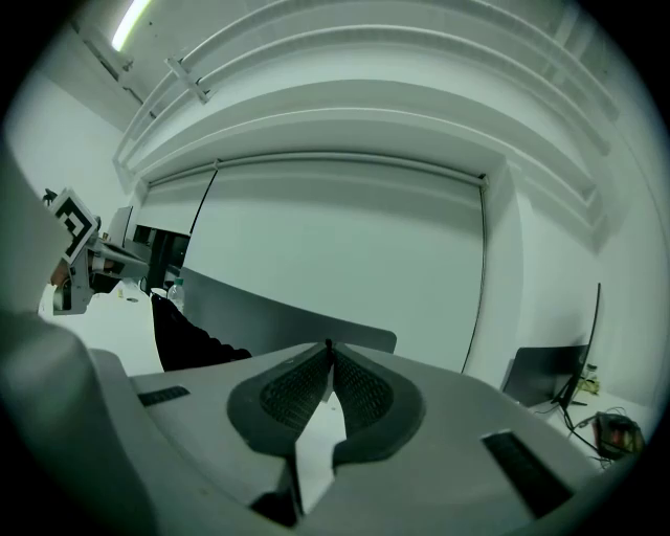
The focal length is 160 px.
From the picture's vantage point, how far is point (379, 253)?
644 millimetres

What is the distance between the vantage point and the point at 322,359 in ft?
0.320

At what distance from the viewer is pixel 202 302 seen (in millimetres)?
452

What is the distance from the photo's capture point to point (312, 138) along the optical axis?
2.260ft

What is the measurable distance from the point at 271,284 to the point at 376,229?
530mm

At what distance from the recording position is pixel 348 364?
0.088 metres

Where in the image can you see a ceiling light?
(130,21)

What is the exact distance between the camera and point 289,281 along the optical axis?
0.690m

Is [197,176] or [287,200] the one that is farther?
[197,176]

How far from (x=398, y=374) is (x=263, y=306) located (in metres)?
0.419

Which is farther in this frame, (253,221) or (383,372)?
(253,221)

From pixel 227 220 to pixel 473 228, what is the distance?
130.3cm

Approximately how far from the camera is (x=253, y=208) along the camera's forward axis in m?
0.792

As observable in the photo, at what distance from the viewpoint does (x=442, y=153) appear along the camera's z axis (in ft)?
1.859

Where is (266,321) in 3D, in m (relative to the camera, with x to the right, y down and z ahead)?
(-0.188, 0.151, 0.405)

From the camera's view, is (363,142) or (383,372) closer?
(383,372)

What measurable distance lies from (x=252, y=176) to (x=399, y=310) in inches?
42.89

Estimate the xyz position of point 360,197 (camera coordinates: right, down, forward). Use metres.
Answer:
(0.120, -0.324, 0.697)
